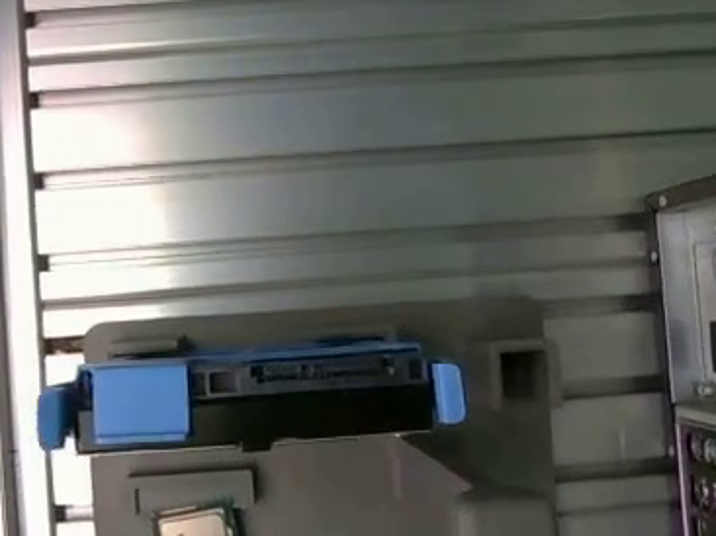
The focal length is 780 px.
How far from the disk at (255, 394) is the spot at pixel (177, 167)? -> approx. 0.186 m
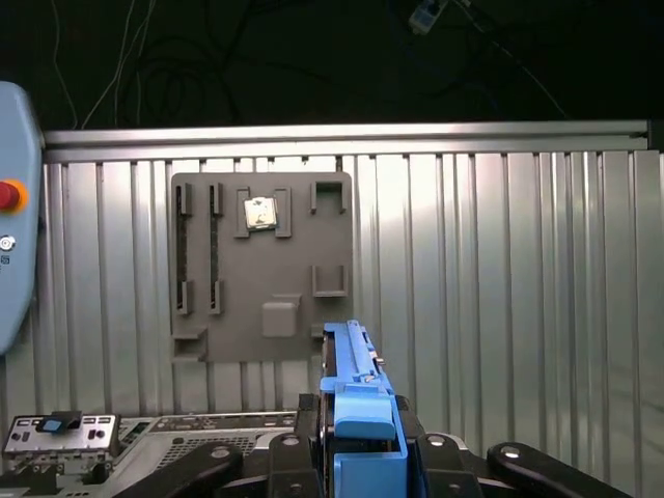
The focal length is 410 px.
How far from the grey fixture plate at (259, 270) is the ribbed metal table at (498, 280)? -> approx. 0.286 m
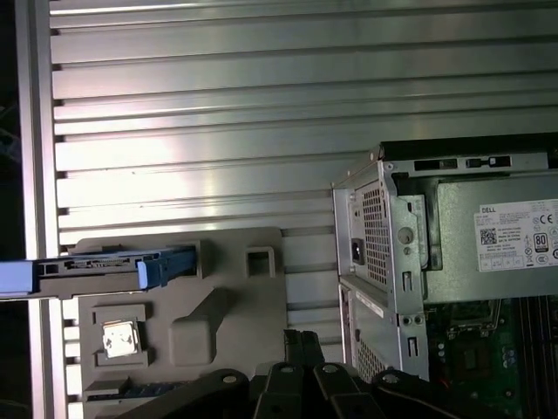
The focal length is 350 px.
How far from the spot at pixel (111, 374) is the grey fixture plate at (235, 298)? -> approx. 0.150 m
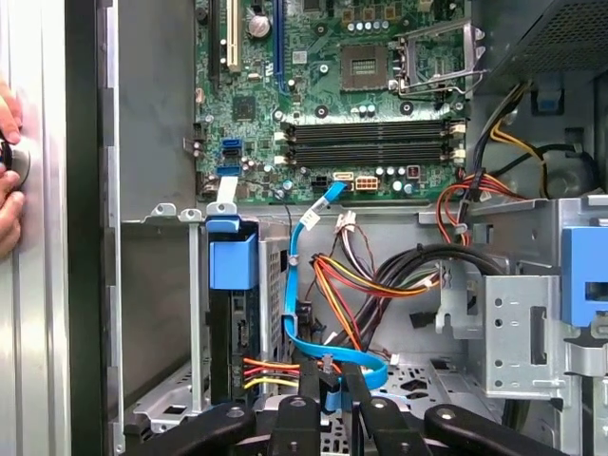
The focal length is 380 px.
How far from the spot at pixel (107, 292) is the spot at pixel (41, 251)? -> approx. 0.263 m
